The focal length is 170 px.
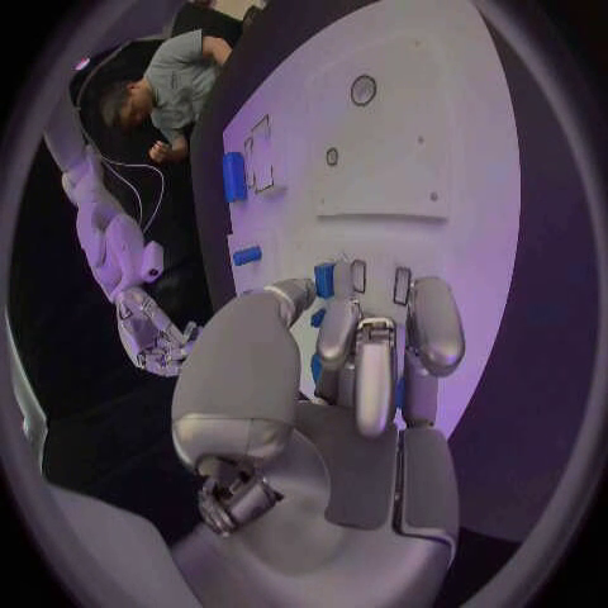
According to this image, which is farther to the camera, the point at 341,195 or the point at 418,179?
the point at 341,195

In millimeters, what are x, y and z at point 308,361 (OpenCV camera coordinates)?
(3, 65, 236)

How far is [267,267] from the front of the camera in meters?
0.23

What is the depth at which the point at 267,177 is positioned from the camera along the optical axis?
16.6 centimetres

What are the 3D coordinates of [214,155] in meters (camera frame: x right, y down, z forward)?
(-0.201, -0.261, 0.293)

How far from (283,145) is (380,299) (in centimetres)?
16.2

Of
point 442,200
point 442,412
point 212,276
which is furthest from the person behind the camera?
point 212,276

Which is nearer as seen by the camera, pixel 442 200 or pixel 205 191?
pixel 442 200

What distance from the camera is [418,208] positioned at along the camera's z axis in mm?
92

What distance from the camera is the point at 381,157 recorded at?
0.320 ft

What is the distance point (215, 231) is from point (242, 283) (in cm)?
17.2

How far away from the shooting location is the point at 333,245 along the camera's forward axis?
15.2 centimetres

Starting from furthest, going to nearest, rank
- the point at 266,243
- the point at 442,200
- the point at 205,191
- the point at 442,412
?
the point at 205,191, the point at 266,243, the point at 442,412, the point at 442,200

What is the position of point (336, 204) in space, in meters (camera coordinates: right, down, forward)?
(0.025, -0.067, 0.135)

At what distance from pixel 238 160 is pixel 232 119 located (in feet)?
0.34

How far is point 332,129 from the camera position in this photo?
115 millimetres

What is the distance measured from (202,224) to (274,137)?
0.41 meters

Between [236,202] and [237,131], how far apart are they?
9.7 centimetres

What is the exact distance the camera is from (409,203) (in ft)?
0.31

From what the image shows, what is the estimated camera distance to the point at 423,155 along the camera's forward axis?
0.08 meters

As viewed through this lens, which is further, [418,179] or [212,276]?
[212,276]

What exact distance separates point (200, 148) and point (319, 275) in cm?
48.0

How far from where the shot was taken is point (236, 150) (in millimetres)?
223
